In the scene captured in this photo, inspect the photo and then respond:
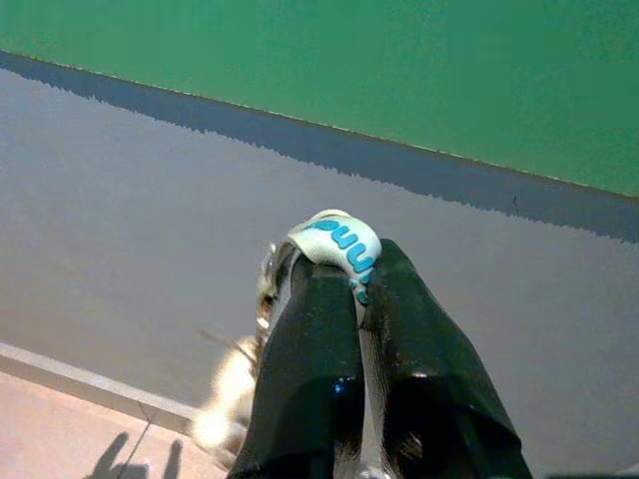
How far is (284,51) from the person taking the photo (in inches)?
8.39

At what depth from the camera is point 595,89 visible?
18.3 cm

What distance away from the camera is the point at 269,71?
0.223 metres

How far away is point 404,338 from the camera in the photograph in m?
0.065

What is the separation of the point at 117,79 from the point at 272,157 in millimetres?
113

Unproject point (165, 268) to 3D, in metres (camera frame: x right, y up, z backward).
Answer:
(-0.153, -0.031, -0.407)

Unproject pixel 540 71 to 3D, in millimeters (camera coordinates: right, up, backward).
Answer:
(103, 77, -184)

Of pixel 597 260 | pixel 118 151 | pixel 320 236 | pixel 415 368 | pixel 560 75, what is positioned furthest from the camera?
pixel 118 151

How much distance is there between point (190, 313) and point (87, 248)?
0.129m

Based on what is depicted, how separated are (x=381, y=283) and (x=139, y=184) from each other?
0.308 meters

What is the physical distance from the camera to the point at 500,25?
0.177 m

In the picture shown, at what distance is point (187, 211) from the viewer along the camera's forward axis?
1.109 ft

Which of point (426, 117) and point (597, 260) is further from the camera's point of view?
point (597, 260)

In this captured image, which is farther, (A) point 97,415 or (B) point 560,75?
(A) point 97,415

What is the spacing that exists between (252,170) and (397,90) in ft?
0.393

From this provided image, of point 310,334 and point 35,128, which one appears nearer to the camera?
point 310,334

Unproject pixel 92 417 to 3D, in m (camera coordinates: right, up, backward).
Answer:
(-0.419, -0.333, -0.751)

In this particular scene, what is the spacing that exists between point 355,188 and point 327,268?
190mm

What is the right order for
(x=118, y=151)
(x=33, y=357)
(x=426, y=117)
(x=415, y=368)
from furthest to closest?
1. (x=33, y=357)
2. (x=118, y=151)
3. (x=426, y=117)
4. (x=415, y=368)

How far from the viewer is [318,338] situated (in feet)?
0.211

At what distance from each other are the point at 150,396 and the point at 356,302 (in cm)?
72.7

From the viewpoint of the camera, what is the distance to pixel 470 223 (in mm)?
259

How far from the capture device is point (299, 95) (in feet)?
0.745
